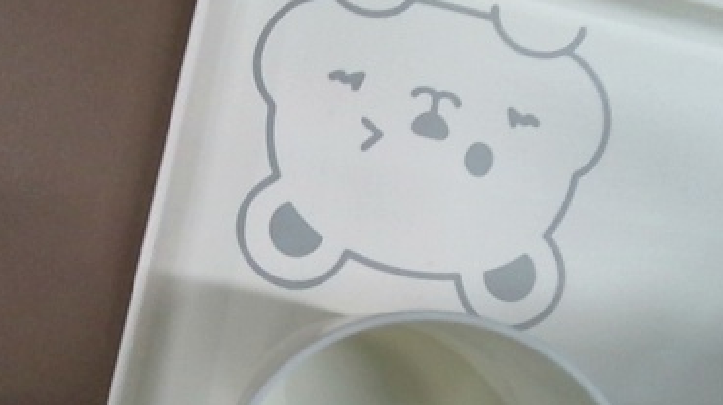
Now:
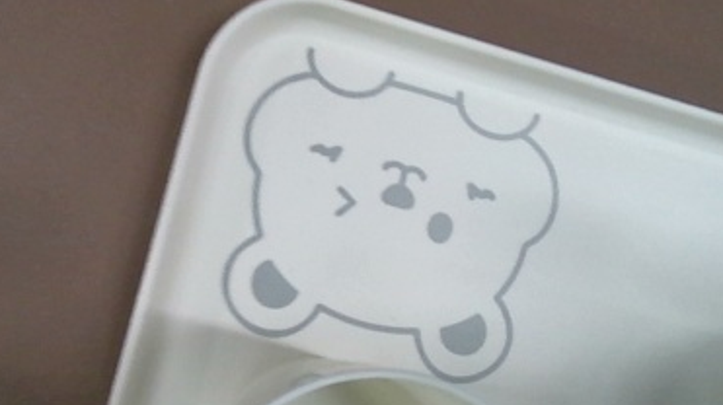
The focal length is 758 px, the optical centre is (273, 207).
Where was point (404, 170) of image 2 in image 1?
[435, 96]
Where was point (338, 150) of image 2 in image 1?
[360, 77]
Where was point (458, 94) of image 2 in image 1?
[494, 8]
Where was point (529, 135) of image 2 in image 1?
[575, 51]
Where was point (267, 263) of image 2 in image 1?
[287, 207]
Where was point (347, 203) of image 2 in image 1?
[374, 136]
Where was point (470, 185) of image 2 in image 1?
[511, 111]
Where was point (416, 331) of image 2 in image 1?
[457, 277]
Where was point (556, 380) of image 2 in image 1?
[616, 325]
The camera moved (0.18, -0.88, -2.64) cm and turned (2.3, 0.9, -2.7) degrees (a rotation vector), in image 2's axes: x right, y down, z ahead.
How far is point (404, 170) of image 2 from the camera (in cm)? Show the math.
Match in image 1: (435, 96)
Lens distortion: small
Corrected for the turn = (435, 96) rotated by (-2.3, -0.9, 2.7) degrees = (426, 135)
Parallax in y = 135 - 170 = -35 px
Pixels from centre = 135 - 207 = -72 px
Depth = (focal length * move down - pixels from centre * move ahead) / parallax = (758 * (-0.88) - (-72) * (-2.64)) / (-35) = (-667.04 - 190.08) / (-35) = -857.12 / (-35) = 24.5 cm
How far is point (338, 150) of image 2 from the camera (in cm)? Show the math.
Match in image 1: (360, 77)
Lens distortion: small
Corrected for the turn = (360, 77) rotated by (-2.3, -0.9, 2.7) degrees = (353, 112)
Parallax in y = 112 - 150 = -38 px
Pixels from centre = 112 - 207 = -95 px
Depth = (focal length * move down - pixels from centre * move ahead) / parallax = (758 * (-0.88) - (-95) * (-2.64)) / (-38) = (-667.04 - 250.8) / (-38) = -917.84 / (-38) = 24.2 cm
